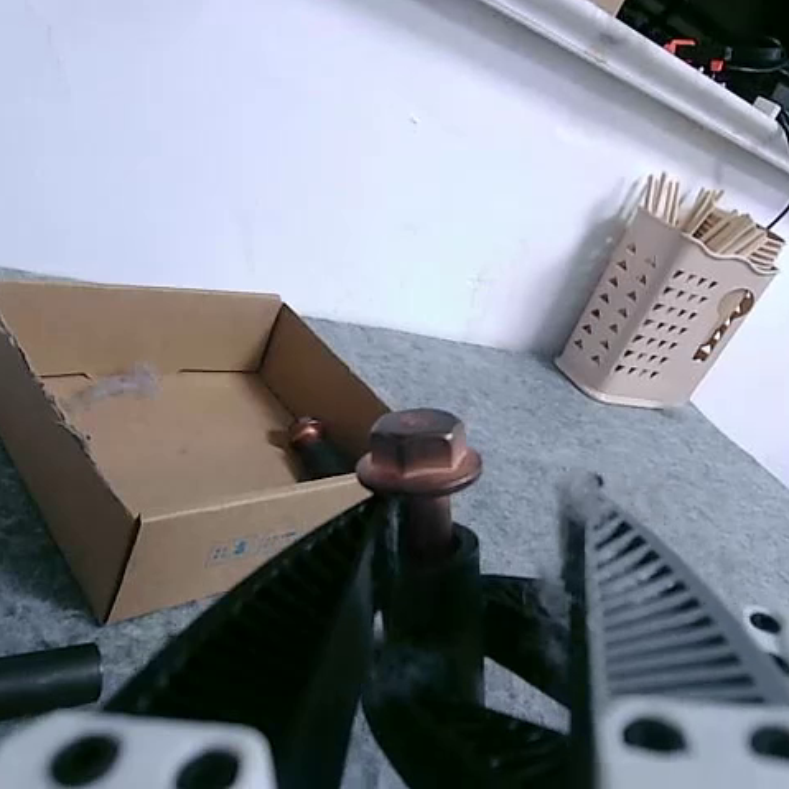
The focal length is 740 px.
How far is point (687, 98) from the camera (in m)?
0.579
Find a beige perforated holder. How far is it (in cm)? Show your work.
Location: (661, 322)
Edge pixels: (620, 402), (703, 247)
Size in pixels = sqrt((703 - 620)**2 + (402 - 247)**2) = 176 px
Actual size ~ 15.5 cm
Distance = focal length * actual size / size in pixels = 740 * 15.5 / 176 = 65.2 cm
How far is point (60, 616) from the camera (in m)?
0.252
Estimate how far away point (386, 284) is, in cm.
56.8
